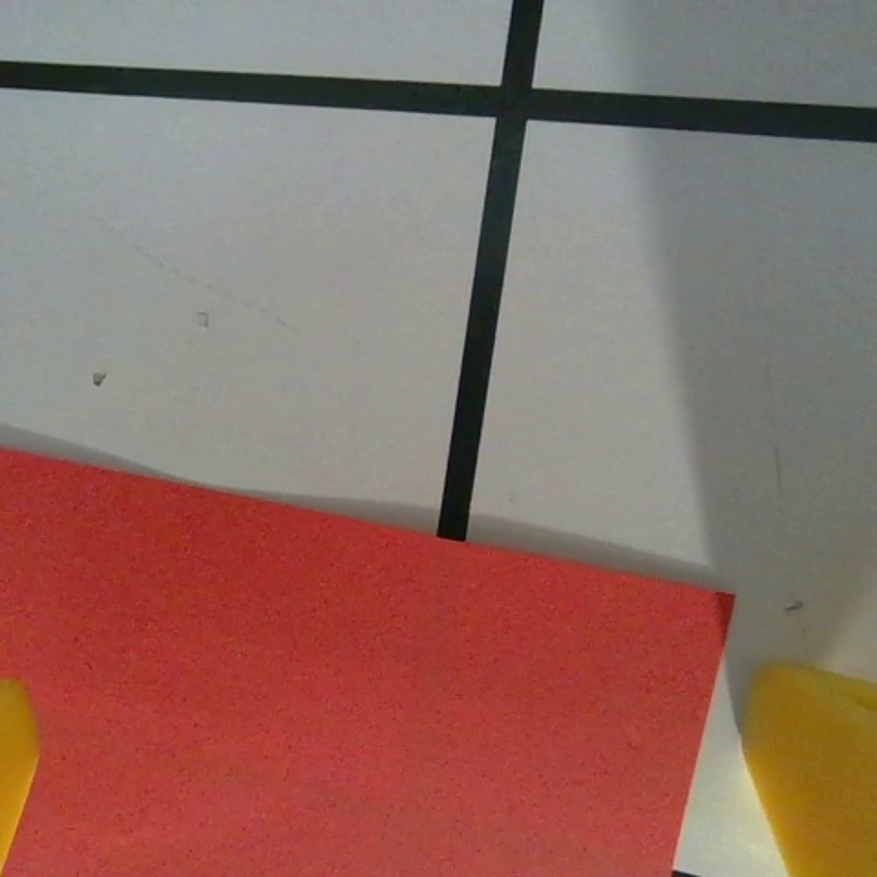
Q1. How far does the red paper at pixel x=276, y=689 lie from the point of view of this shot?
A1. 4.2 in

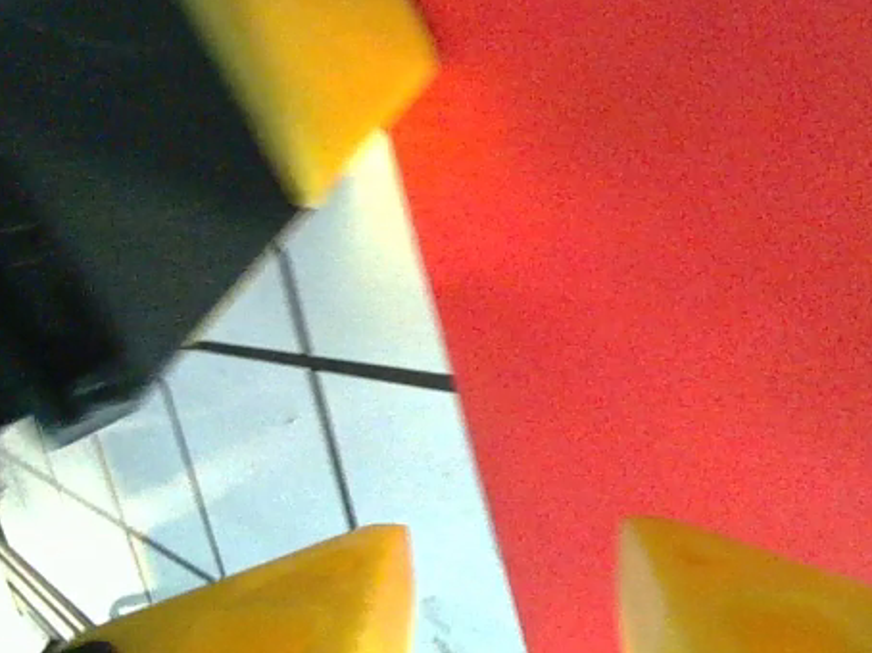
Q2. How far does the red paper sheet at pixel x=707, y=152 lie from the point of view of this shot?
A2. 4.0 in

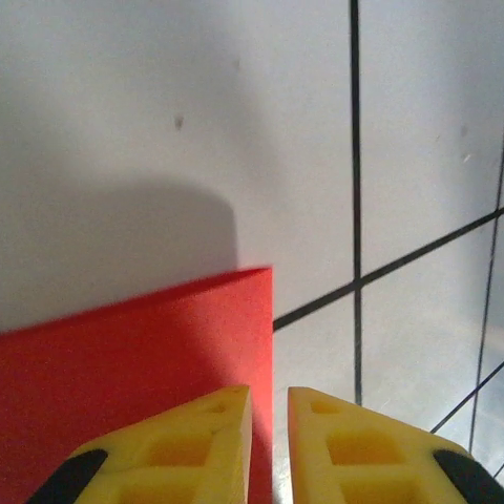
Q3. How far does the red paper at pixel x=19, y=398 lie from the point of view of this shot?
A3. 2.9 in

